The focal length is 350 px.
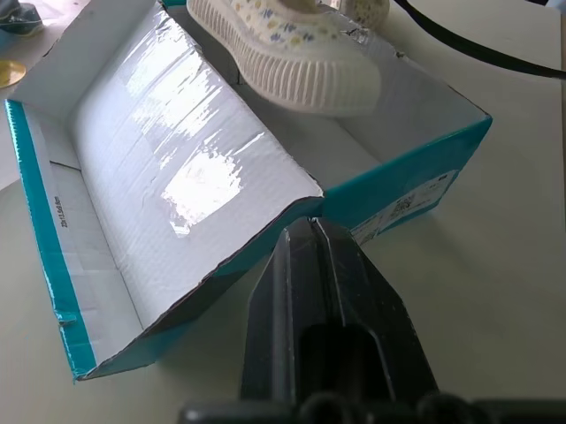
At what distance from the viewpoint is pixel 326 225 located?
8.1 centimetres

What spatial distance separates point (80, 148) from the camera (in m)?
0.261

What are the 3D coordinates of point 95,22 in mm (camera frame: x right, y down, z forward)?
(-133, -137, 245)

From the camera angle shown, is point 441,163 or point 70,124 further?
point 70,124

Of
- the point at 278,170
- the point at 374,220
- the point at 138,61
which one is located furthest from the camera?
the point at 138,61

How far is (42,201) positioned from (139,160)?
0.199 feet

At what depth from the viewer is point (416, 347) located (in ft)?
0.201

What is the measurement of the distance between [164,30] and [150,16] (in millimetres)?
25

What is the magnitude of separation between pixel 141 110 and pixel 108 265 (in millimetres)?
101

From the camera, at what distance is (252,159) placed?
6.59 inches

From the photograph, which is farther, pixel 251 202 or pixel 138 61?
pixel 138 61

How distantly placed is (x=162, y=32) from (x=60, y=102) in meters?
0.105

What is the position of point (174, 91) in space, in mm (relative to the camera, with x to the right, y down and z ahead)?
(-66, -75, 212)

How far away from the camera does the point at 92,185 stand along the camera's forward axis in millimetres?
242

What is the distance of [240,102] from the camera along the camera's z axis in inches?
7.22

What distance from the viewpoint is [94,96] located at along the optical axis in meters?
0.263

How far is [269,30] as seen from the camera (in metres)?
0.194

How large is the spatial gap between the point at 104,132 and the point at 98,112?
2.1 centimetres

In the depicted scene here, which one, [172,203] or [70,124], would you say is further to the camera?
[70,124]

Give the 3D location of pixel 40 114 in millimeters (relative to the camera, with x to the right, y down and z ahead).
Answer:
(-185, -77, 263)

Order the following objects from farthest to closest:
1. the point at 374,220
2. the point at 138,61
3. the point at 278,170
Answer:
the point at 138,61 → the point at 374,220 → the point at 278,170

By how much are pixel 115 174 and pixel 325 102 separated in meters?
0.143

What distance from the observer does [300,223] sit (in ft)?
0.279
